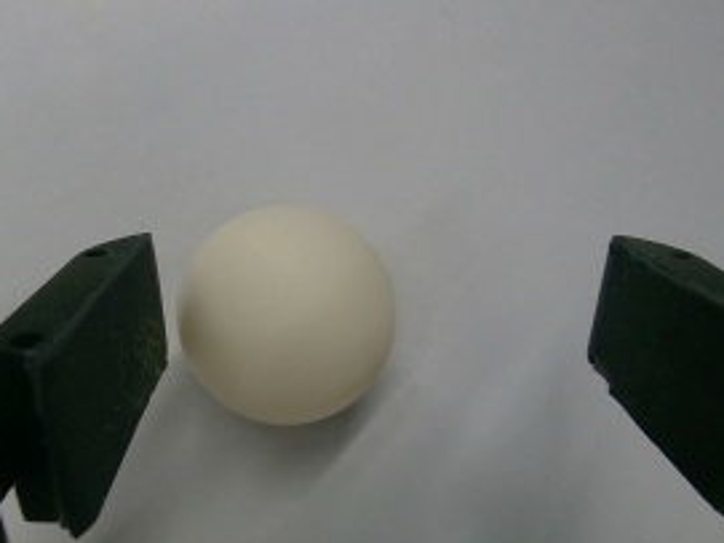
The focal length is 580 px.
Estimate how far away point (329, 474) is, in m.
0.117
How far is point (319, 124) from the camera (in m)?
0.151
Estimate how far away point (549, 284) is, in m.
0.144
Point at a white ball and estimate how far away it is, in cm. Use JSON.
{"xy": [287, 314], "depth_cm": 9.1}
